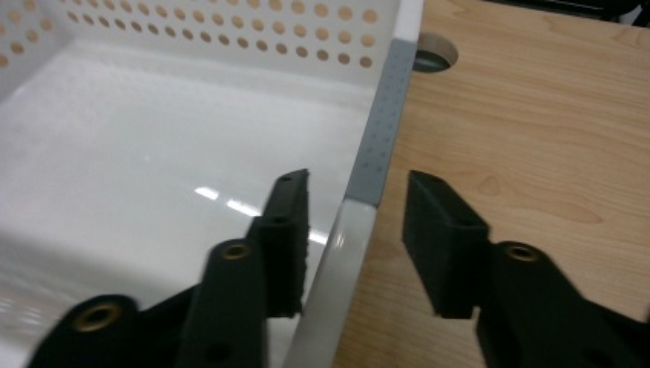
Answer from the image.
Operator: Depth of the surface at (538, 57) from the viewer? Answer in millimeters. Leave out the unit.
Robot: 252
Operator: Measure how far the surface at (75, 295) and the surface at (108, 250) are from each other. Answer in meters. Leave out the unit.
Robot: 0.025
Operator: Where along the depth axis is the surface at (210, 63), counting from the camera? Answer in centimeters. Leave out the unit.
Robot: 25.3
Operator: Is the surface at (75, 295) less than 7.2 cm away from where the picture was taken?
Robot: Nope
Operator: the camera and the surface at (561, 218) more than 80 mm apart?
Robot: Yep
